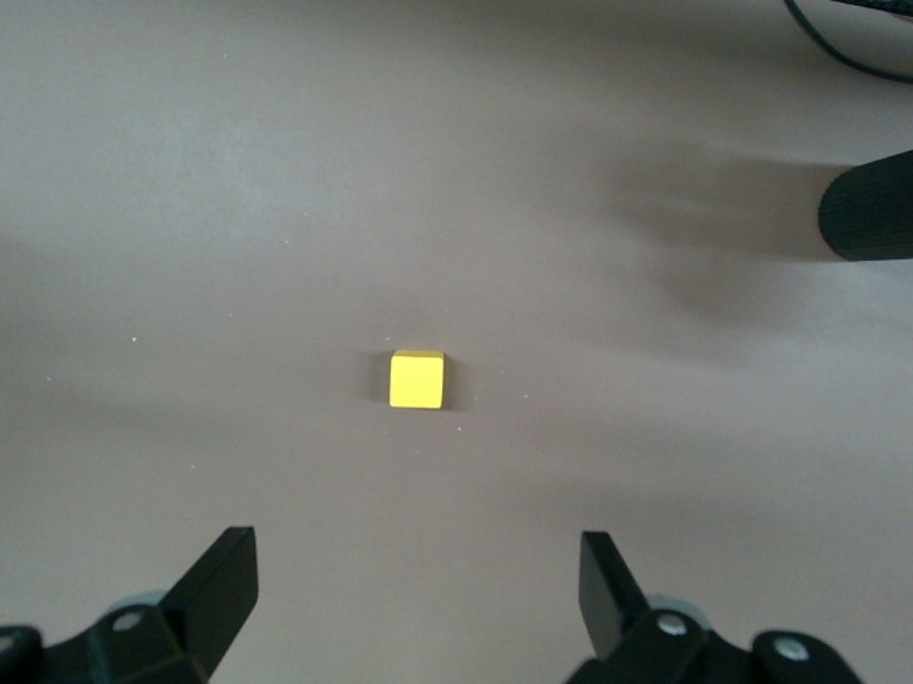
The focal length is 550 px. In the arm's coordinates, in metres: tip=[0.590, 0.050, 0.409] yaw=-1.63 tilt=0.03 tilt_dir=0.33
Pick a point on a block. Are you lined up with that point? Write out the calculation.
Block: pixel (417, 371)
Spot straight below the gripper: (450, 366)
Offset right in the picture ≈ -0.030 m
Offset up in the picture ≈ 0.002 m
Picture right, in the arm's axes = (cos(yaw), sin(yaw)) = (cos(-1.63), sin(-1.63)) = (-0.059, -0.998)
Picture up, in the arm's axes = (-sin(yaw), cos(yaw)) = (0.998, -0.059)
Move = offset right · picture right + offset up · picture up = -0.030 · (-0.059, -0.998) + 0.002 · (0.998, -0.059) = (0.004, 0.030) m
Goal = tip + move = (0.590, 0.050) + (0.004, 0.030) = (0.594, 0.080) m
Length of the move = √(0.004² + 0.030²) = 0.030 m
Lined up (within 0.02 m)? 0.030 ≥ 0.02, so no
